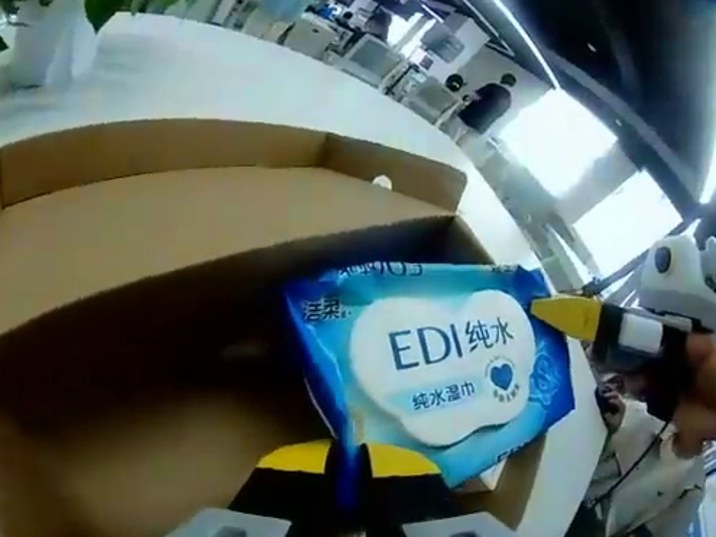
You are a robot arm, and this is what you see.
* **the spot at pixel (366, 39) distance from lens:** 186.0 cm.
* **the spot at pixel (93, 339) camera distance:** 6.9 cm.
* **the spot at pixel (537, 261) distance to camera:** 80.3 cm.
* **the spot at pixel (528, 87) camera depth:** 387.5 cm.
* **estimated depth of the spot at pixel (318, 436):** 15.3 cm.
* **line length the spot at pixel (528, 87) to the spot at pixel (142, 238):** 570.6 cm.
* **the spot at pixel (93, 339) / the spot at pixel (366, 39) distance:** 253.8 cm.
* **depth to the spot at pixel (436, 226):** 21.4 cm.
